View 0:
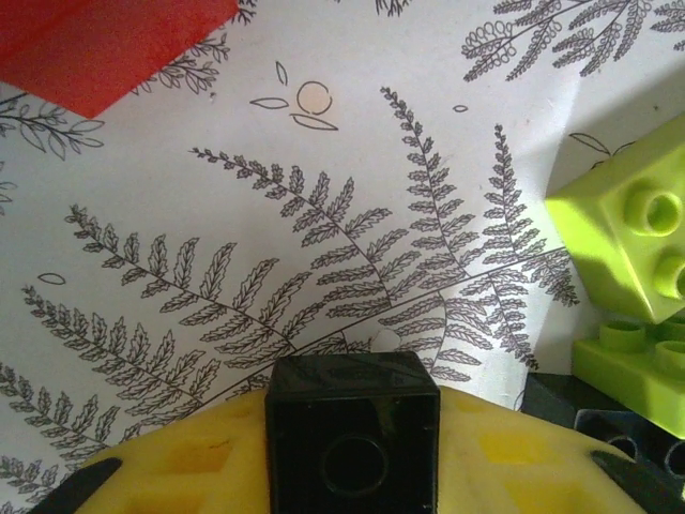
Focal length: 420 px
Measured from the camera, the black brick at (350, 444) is 0.077 metres away.
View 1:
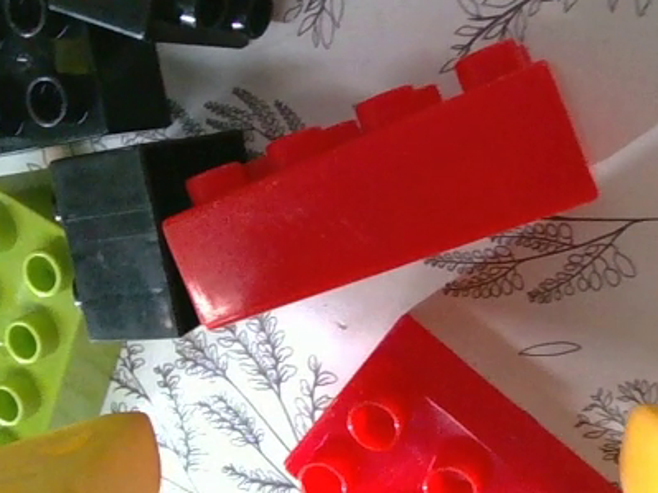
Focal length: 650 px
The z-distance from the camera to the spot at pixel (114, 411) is 0.160 metres.
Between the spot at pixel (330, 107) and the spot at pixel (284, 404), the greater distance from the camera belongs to the spot at pixel (284, 404).
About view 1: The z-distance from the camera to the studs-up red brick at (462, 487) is 0.107 metres.
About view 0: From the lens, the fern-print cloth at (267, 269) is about 0.094 metres away.
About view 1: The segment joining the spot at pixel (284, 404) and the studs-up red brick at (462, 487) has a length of 0.047 metres.
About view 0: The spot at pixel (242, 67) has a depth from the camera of 0.088 metres.
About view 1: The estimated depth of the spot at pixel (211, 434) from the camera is 0.151 metres.
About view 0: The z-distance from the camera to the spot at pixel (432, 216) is 0.098 metres.
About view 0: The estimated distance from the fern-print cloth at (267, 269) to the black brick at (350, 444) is 0.041 metres.
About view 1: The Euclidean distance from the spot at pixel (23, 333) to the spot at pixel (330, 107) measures 0.077 metres.
